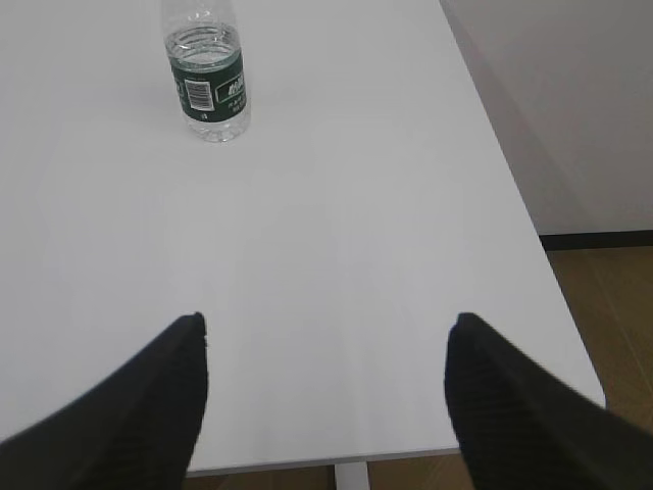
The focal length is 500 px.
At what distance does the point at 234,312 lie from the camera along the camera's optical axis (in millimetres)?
361

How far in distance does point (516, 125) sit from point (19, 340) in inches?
31.65

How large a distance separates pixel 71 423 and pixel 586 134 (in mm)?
991

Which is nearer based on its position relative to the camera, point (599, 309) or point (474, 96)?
point (474, 96)

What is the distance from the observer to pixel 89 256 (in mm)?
387

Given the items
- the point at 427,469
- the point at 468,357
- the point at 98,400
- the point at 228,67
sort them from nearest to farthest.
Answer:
the point at 98,400, the point at 468,357, the point at 228,67, the point at 427,469

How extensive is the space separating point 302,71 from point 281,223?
20.6 cm

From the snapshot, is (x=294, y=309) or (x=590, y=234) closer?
(x=294, y=309)

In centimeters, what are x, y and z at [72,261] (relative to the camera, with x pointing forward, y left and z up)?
(38.3, 19.4, -2.7)

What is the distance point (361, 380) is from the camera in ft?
1.09

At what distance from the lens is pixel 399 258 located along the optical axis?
39.4 cm

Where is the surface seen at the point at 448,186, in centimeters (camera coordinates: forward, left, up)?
(44.3, -10.6, 3.6)

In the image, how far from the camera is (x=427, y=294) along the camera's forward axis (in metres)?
0.38

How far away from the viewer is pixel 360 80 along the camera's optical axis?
53.4 cm

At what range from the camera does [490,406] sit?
0.09 meters

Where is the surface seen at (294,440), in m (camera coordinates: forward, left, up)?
(0.309, 0.021, -0.131)

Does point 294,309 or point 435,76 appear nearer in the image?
point 294,309

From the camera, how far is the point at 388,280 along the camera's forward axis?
1.253 feet

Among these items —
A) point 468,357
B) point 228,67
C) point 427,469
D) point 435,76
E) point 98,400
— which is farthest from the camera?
point 427,469

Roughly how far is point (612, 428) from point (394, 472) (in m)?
0.98

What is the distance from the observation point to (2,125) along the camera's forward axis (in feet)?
1.54

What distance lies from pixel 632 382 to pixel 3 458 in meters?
1.30

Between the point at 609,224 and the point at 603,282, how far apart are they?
182 millimetres
